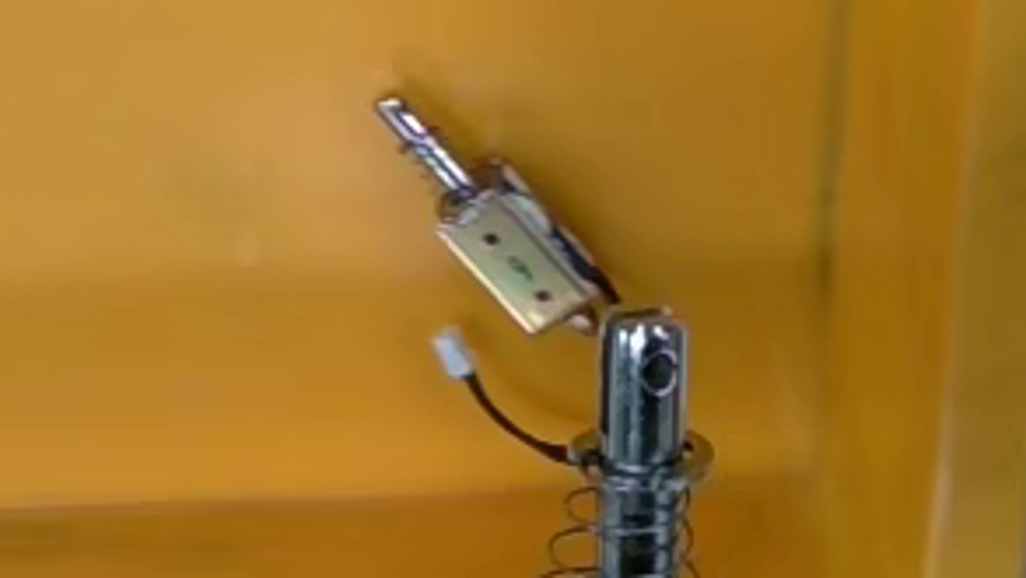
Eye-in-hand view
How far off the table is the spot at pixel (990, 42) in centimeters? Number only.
6.5

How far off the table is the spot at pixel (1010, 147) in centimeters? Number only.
6.5

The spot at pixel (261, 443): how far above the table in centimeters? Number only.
0.0

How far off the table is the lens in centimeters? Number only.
23.1

